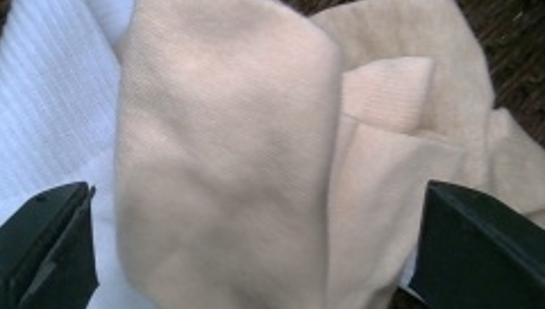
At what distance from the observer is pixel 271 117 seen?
9.1cm

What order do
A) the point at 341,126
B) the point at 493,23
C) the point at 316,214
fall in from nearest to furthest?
the point at 316,214, the point at 341,126, the point at 493,23

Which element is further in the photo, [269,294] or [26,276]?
[269,294]

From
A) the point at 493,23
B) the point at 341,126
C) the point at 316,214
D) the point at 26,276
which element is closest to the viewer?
the point at 26,276

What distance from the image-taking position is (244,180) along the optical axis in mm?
94

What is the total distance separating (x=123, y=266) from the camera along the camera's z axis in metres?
0.111

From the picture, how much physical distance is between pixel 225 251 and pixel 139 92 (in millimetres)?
36

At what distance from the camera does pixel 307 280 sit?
0.095 meters

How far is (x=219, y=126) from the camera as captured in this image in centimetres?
9.2

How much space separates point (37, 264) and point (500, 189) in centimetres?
16.0

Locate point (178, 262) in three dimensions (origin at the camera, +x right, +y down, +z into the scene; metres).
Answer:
(-0.020, 0.023, 0.104)

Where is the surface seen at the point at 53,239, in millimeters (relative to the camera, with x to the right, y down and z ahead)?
(-36, 14, 77)

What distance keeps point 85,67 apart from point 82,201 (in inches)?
2.98

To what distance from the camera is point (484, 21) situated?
227 millimetres

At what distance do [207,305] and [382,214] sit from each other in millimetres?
68

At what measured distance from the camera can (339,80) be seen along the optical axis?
0.305ft

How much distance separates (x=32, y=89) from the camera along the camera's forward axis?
14.8cm

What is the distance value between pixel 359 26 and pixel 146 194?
4.48 inches

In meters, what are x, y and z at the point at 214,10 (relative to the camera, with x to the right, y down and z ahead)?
(-0.011, -0.026, 0.088)

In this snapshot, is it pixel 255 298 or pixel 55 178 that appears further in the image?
pixel 55 178

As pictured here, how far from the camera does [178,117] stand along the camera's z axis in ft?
0.306

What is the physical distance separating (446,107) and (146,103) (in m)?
0.119

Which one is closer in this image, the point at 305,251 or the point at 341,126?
the point at 305,251
